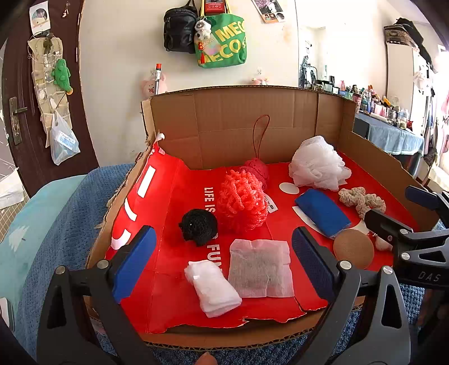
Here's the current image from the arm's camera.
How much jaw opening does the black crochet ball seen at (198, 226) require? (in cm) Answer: 3.7 centimeters
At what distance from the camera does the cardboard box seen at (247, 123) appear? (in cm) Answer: The depth is 26.6 centimeters.
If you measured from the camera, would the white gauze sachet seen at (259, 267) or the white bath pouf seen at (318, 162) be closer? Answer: The white gauze sachet is nearer.
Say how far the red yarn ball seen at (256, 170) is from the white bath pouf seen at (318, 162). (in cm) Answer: Best guess: 8.8 centimeters.
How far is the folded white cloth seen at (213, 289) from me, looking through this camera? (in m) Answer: Roughly 0.107 meters from the viewpoint.
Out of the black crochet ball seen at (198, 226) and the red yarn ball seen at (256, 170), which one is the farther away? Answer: That would be the red yarn ball.
